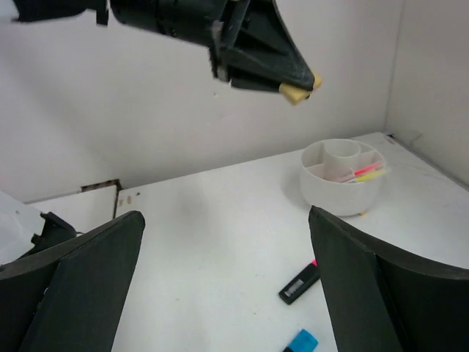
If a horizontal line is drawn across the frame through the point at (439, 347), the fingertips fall above it.
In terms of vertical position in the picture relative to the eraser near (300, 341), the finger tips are further up.
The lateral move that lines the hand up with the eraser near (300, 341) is 8.7 cm right.
